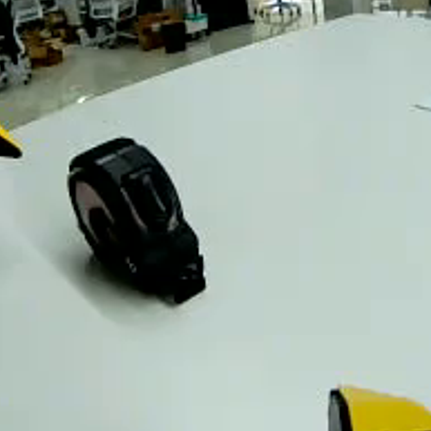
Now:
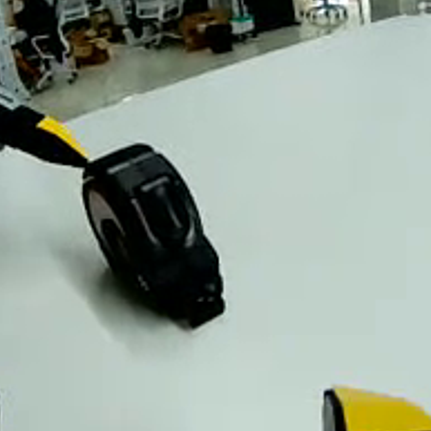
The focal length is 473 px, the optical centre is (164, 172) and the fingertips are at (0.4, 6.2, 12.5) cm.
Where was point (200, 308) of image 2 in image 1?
[184, 285]
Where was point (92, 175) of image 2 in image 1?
[80, 167]
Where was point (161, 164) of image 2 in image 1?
[144, 155]
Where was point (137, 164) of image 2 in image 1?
[123, 155]
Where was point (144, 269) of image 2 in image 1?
[132, 252]
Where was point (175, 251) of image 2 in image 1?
[160, 235]
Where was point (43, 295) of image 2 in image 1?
[32, 283]
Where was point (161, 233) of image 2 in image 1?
[148, 218]
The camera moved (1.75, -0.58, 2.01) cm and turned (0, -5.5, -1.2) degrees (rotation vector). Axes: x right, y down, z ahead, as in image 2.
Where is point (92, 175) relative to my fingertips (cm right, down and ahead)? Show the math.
Match in image 1: (80, 167)
Lens distortion: small
Corrected for the turn = (80, 167) rotated by (0, 5.5, 1.2) degrees = (126, 166)
Parallax in x = 126 − 92 = 34 px
Pixels from centre = 126 − 164 = -38 px
Depth = (focal length × move right − pixels from centre × move ahead) ÷ parallax = (473 × 1.75 − (-38) × 2.01) ÷ 34 = (827.75 − (-76.38)) ÷ 34 = 904.13 ÷ 34 = 26.6 cm
Right of the camera = (x − centre x) × depth ÷ focal length = (92 − 164) × 26.6 ÷ 473 = -4.0 cm
Down from the camera = (y − centre y) × depth ÷ focal length = (175 − 172) × 26.6 ÷ 473 = 0.2 cm
From the fingertips = (right, down, depth) − fingertips = (-4.0, 0.2, 26.6) − (0.4, 6.2, 12.5) = (-4.4, -6.0, 14.1) cm
Between the fingers? no
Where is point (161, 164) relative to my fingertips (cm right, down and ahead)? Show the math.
Match in image 1: (144, 155)
Lens distortion: small
Corrected for the turn = (144, 155) rotated by (0, 5.5, 1.2) degrees = (190, 155)
Parallax in x = 190 − 161 = 29 px
Pixels from centre = 190 − 164 = 26 px
Depth = (focal length × move right − pixels from centre × move ahead) ÷ parallax = (473 × 1.75 − 26 × 2.01) ÷ 29 = (827.75 − 52.26) ÷ 29 = 775.49 ÷ 29 = 26.7 cm
Right of the camera = (x − centre x) × depth ÷ focal length = (161 − 164) × 26.7 ÷ 473 = -0.2 cm
Down from the camera = (y − centre y) × depth ÷ focal length = (164 − 172) × 26.7 ÷ 473 = -0.5 cm
From the fingertips = (right, down, depth) − fingertips = (-0.2, -0.5, 26.7) − (0.4, 6.2, 12.5) = (-0.6, -6.7, 14.2) cm
Between the fingers? no
